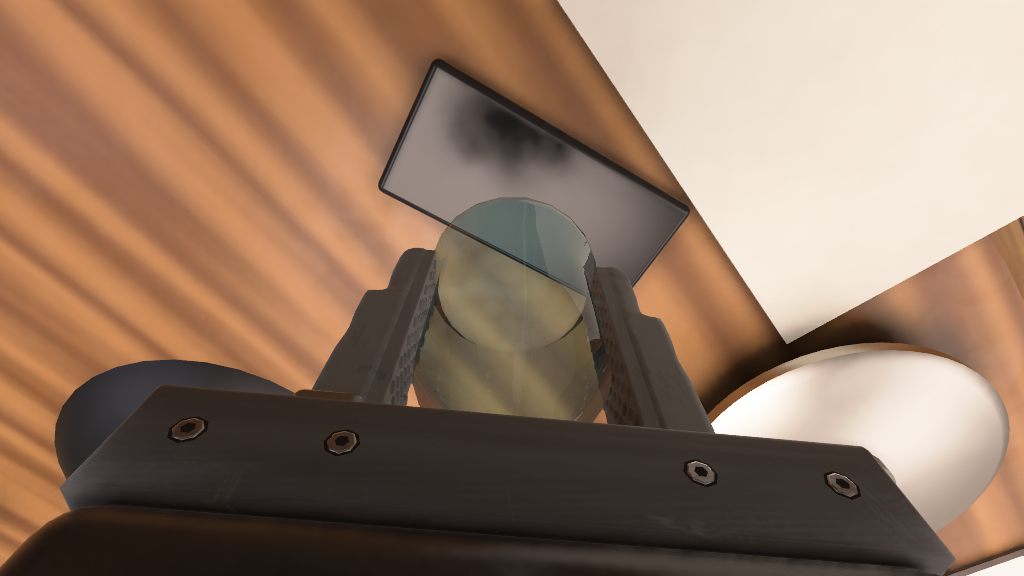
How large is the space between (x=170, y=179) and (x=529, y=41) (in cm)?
19.2

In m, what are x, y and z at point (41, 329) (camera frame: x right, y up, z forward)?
(-0.282, -0.025, 0.299)

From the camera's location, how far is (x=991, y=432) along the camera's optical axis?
0.283m

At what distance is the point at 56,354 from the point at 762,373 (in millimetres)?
422

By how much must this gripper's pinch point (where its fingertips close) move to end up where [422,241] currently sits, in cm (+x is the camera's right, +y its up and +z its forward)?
(-4.8, 2.4, 10.5)

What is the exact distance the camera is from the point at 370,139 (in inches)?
9.59

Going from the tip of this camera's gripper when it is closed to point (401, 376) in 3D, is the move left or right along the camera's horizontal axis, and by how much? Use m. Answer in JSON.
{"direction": "left", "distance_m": 0.025}

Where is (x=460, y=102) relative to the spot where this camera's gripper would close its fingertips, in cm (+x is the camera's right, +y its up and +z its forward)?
(-2.4, 8.3, 6.3)

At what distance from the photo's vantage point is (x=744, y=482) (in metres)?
0.070

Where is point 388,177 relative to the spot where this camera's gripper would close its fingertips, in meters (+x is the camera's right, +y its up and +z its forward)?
(-0.061, 0.053, 0.080)

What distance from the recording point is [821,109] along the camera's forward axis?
227 millimetres

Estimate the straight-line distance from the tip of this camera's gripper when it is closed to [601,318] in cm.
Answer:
3.4

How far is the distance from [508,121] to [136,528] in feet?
0.683

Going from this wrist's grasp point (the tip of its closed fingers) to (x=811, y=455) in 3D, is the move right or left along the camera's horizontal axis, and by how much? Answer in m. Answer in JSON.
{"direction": "right", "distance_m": 0.045}

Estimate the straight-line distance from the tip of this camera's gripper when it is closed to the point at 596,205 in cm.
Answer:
10.3

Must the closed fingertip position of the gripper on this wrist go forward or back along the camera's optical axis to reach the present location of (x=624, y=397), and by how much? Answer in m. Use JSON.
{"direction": "back", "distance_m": 0.051}

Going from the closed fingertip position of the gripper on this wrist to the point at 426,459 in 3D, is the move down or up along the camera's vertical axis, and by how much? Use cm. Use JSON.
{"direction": "down", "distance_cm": 2.4}

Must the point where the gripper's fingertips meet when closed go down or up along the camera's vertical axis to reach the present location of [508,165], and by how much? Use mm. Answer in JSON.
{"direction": "up", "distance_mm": 58}

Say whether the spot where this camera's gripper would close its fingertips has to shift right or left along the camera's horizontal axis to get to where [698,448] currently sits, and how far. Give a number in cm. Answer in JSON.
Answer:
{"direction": "right", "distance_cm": 2.8}

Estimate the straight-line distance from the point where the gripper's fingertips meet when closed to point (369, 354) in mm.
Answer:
67
